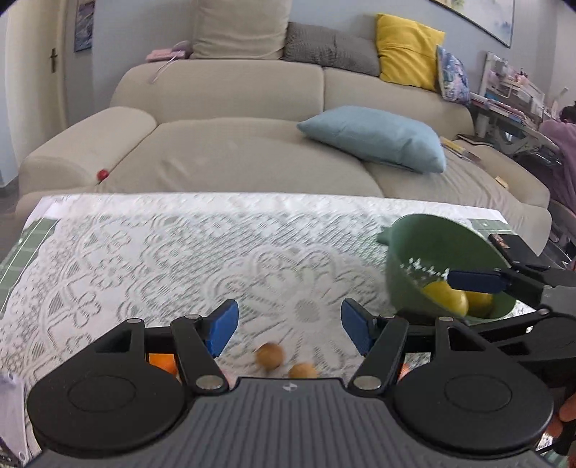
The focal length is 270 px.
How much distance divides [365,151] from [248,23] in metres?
0.856

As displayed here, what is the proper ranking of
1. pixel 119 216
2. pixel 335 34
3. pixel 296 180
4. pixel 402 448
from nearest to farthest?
pixel 402 448 < pixel 119 216 < pixel 296 180 < pixel 335 34

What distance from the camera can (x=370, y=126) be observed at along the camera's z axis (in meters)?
0.706

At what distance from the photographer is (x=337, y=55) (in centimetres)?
104.0

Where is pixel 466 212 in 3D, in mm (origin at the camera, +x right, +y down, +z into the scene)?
(457, -73, 586)

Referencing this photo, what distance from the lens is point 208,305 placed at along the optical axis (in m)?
0.298

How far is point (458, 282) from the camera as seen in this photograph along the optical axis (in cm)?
19.8

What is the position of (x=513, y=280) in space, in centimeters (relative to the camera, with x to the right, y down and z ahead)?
(17.5, 3.1, 15.5)

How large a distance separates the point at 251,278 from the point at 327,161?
45.5cm

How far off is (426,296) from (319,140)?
63.9 cm

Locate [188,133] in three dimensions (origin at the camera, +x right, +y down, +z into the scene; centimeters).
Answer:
(-32.7, -34.5, 77.2)

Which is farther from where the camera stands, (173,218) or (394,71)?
(394,71)

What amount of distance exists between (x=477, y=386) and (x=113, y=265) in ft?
1.332

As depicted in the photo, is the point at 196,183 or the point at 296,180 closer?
the point at 196,183

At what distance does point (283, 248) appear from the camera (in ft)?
1.298

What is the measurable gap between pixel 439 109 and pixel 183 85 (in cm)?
130.2

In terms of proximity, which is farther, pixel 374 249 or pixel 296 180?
pixel 296 180

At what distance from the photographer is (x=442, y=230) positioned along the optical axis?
1.191 feet

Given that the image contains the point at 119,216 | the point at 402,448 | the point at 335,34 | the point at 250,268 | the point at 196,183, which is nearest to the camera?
the point at 402,448

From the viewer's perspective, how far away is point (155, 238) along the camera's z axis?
381 millimetres

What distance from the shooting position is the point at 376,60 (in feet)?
3.545

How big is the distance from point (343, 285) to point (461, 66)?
1.614m

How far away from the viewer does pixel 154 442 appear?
3.9 centimetres
